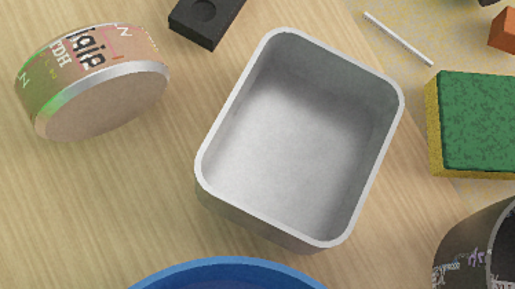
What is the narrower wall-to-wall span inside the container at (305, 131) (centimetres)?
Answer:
around 9.4 centimeters
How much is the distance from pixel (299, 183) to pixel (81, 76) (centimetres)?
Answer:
around 15.9 centimeters
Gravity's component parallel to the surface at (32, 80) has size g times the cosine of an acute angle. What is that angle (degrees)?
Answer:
around 46°
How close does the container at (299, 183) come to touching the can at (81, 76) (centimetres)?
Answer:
around 4.0 centimeters
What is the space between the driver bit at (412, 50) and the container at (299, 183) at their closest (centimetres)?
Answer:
around 6.2 centimeters
